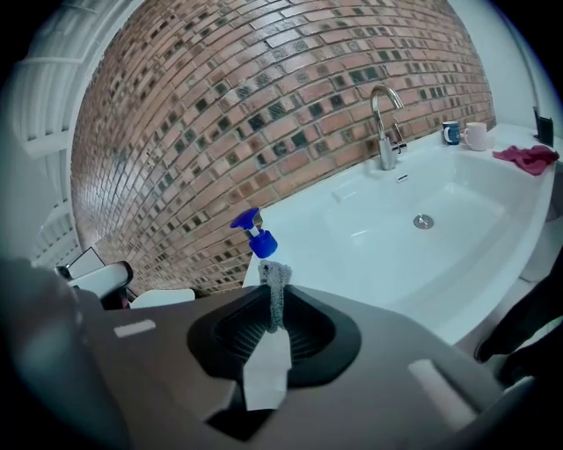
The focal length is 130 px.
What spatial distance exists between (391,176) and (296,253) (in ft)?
1.267

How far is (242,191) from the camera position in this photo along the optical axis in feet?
1.650

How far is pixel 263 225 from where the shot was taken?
48.7cm

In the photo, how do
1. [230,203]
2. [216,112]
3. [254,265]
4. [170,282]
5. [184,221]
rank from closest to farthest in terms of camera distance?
[254,265] < [216,112] < [230,203] < [184,221] < [170,282]

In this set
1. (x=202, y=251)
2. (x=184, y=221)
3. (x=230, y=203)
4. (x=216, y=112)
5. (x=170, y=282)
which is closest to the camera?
(x=216, y=112)

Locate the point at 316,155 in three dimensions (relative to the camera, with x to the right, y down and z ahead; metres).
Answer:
(0.127, -0.228, 0.418)

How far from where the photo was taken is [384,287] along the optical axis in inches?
6.89

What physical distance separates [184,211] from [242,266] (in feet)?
1.390

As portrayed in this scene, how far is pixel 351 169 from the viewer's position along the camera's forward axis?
0.421m

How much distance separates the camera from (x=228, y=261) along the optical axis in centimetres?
70.3

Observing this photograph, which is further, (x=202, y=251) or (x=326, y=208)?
(x=202, y=251)

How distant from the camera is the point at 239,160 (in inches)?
17.48

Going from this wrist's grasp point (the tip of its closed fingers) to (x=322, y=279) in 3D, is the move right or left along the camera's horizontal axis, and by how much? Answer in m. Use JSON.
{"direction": "right", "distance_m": 0.092}

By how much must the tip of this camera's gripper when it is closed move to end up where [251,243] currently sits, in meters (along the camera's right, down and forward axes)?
(-0.025, -0.028, 0.043)

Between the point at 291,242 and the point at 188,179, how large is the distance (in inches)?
19.43

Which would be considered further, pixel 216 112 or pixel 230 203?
pixel 230 203

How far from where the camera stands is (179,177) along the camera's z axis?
482mm

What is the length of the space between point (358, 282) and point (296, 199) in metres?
0.347

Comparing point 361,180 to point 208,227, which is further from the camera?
point 208,227

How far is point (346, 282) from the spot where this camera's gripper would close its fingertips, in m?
0.175

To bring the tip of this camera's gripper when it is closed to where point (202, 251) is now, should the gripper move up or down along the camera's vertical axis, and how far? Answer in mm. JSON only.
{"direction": "down", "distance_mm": 119}

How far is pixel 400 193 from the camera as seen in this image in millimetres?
288

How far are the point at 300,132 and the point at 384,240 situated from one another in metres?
0.397

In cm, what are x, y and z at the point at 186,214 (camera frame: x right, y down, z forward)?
(-45.5, -3.3, 57.1)

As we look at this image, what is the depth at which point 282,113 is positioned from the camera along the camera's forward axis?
359mm

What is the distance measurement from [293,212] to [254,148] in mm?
264

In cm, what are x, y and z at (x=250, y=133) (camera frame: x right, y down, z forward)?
(-9.8, -30.0, 39.6)
